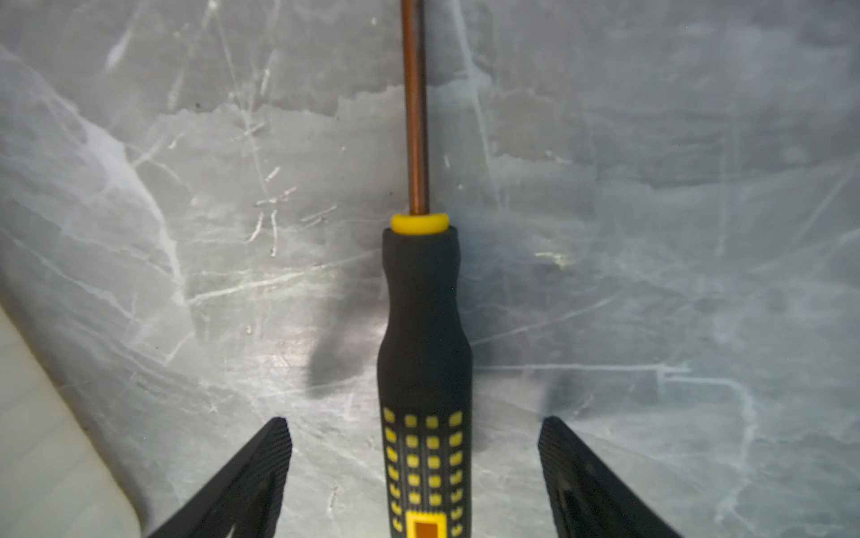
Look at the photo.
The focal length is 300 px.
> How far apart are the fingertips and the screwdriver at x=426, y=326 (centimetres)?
4 cm.
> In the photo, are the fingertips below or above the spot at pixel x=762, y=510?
Above.
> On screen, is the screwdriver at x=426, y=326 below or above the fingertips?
Above.
